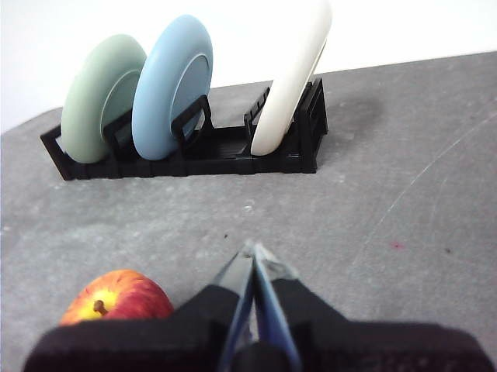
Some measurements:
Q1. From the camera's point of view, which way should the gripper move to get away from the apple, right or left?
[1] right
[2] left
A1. 1

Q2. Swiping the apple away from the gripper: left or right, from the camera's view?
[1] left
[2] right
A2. 1

